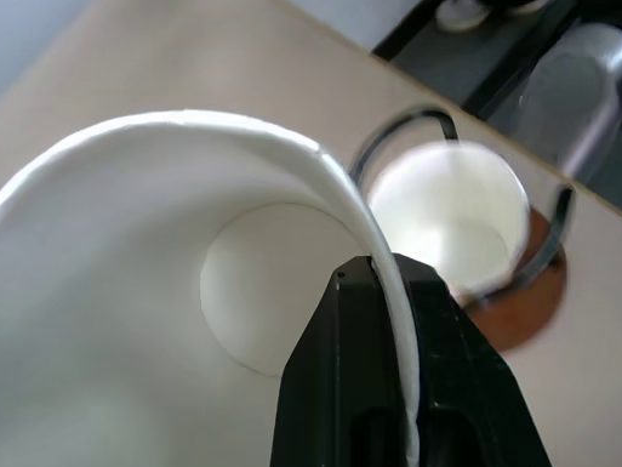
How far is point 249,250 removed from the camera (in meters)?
0.135

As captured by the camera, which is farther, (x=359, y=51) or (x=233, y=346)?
(x=359, y=51)

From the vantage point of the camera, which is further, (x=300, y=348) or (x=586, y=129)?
(x=586, y=129)

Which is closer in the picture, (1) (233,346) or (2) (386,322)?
(2) (386,322)

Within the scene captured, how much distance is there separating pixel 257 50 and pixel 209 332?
0.358 metres

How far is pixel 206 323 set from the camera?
0.468ft

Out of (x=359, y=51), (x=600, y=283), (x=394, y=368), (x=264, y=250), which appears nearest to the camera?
(x=394, y=368)

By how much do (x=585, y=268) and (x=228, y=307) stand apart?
0.237 meters

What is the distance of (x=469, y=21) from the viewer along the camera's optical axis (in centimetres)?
106.2

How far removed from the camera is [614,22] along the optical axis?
1.292ft

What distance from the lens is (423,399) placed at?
0.057m

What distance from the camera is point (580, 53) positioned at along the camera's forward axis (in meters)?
0.387

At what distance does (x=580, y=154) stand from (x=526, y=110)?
0.065 m

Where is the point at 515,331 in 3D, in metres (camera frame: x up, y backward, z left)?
(-0.060, -0.285, -0.124)

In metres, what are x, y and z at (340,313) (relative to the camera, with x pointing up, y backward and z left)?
(-0.011, -0.066, -0.004)

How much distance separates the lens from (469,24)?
3.494 feet

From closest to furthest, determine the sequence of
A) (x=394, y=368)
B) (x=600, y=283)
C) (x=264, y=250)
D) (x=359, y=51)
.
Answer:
1. (x=394, y=368)
2. (x=264, y=250)
3. (x=600, y=283)
4. (x=359, y=51)

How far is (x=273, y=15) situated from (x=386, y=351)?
0.442m

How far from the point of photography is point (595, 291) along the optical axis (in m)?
0.277

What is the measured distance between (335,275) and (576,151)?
43.6cm

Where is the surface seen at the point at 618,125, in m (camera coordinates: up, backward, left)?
(0.096, -0.411, -0.272)

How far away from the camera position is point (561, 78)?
40.7 centimetres

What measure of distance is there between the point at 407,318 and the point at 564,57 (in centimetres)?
42.3
